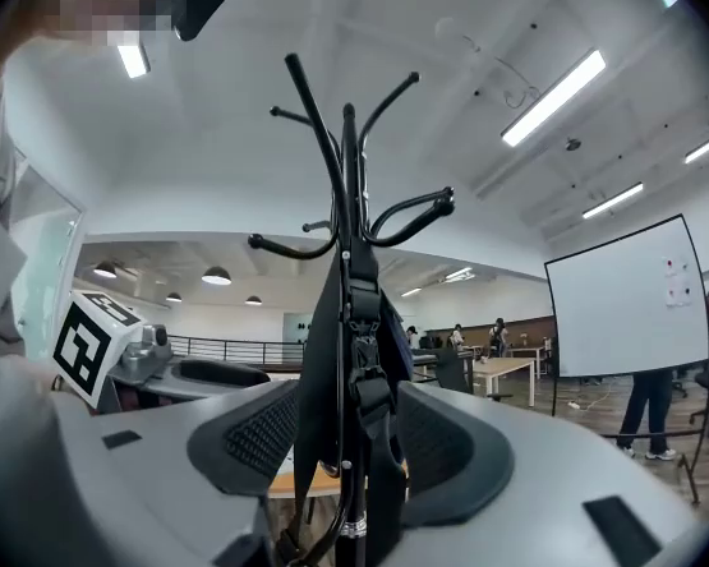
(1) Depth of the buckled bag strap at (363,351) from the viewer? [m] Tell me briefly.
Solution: Roughly 0.19 m from the viewpoint.
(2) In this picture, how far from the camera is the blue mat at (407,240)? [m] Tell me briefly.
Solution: There isn't a blue mat in this view.
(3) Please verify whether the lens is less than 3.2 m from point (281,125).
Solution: yes
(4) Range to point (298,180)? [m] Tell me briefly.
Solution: Estimated at 1.92 m.
